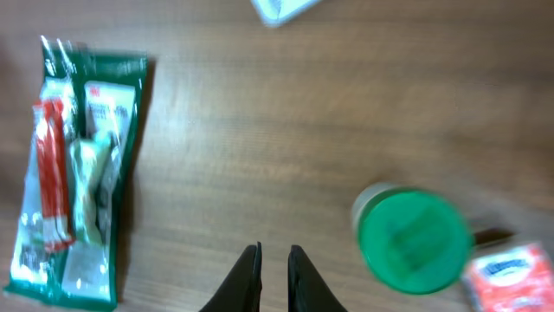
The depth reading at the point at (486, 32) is 24 centimeters.
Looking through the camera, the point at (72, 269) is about 31 centimeters away.
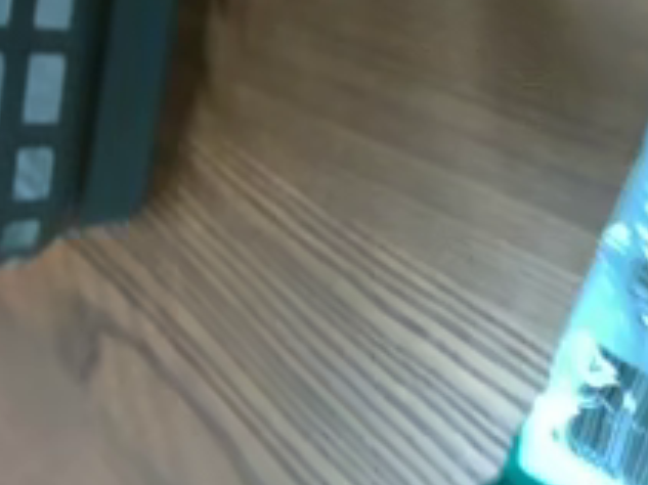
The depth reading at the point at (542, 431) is 25 centimeters.
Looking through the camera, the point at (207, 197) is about 41 centimeters away.
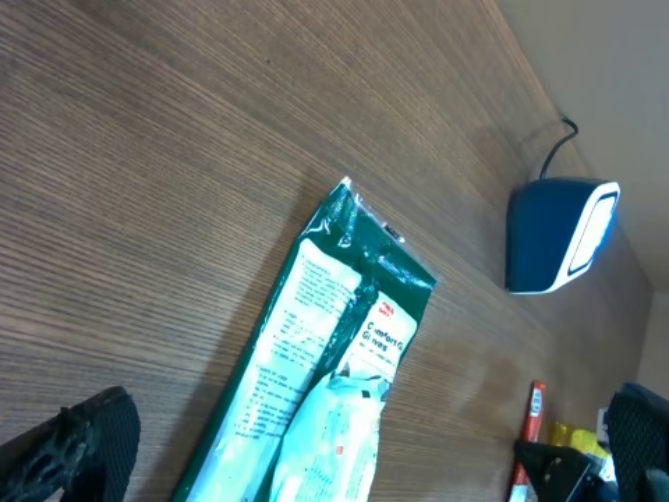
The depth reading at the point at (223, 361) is 25 centimeters.
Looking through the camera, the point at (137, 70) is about 21 centimeters away.
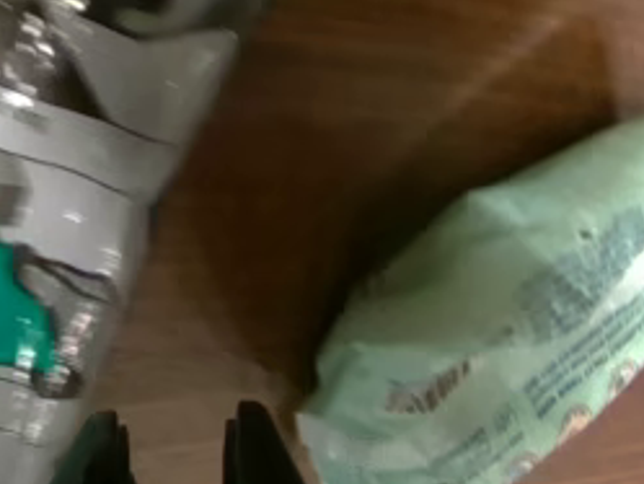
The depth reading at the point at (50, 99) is 12 centimeters.
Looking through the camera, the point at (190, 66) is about 13 centimeters away.
